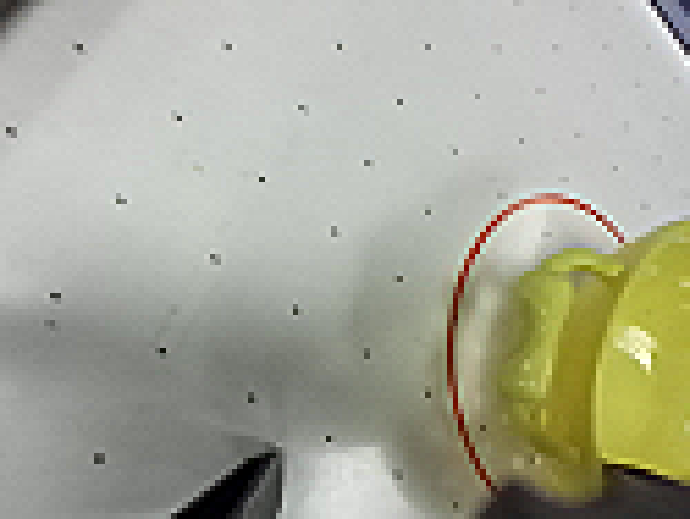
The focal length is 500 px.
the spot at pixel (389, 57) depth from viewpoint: 165 mm.
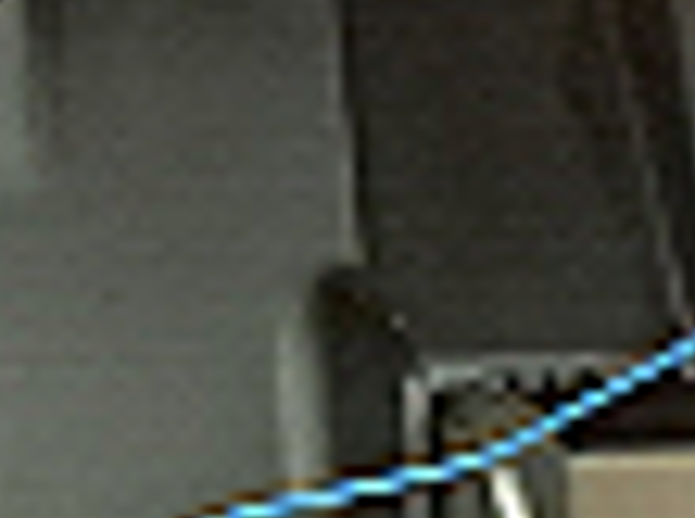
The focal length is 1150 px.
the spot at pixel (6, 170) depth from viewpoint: 450 mm.
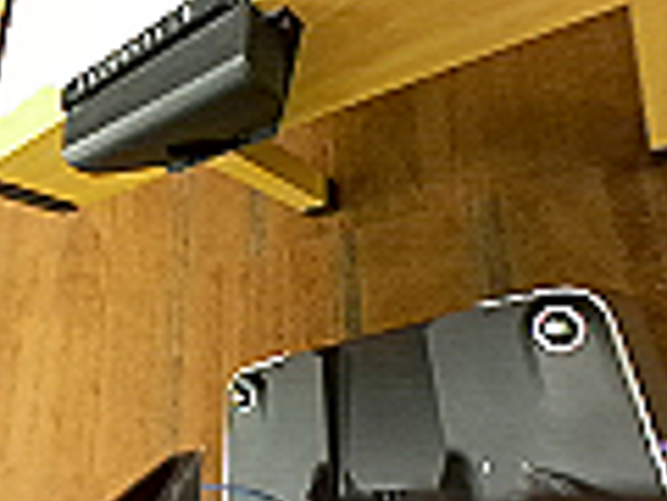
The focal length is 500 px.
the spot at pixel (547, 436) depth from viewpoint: 598 mm.
